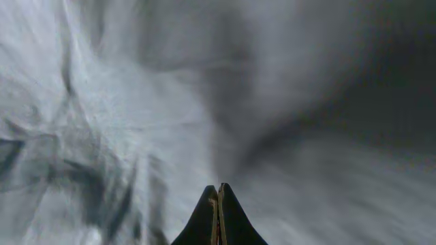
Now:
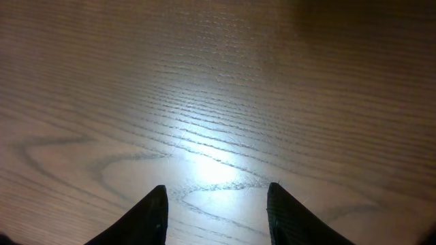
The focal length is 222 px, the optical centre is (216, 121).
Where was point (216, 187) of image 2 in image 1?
out of view
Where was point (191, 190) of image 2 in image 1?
out of view
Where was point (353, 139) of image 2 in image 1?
out of view
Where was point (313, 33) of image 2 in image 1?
out of view
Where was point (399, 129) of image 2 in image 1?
out of view
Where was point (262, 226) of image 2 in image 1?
out of view
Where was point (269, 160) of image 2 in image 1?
out of view
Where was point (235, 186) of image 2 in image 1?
out of view
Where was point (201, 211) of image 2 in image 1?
out of view
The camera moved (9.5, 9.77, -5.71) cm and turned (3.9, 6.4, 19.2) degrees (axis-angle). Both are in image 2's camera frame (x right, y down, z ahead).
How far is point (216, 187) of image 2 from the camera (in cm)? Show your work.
Same point in image 1: out of view, so can't triangulate
Depth by eye ≈ 21.6 cm
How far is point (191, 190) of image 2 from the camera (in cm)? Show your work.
Same point in image 1: out of view, so can't triangulate
Depth by eye ≈ 22.3 cm
